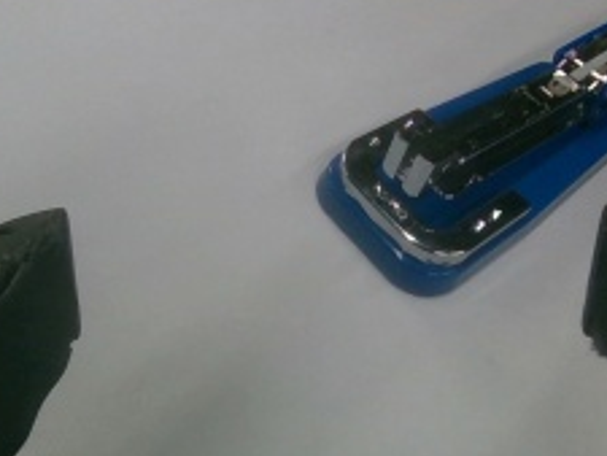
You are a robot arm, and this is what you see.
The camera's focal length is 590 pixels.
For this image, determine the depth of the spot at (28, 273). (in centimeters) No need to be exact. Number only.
8

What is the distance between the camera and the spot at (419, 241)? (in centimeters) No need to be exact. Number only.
18

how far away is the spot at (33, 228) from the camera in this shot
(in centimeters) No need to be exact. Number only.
8

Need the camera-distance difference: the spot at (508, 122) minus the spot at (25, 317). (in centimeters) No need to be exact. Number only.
12

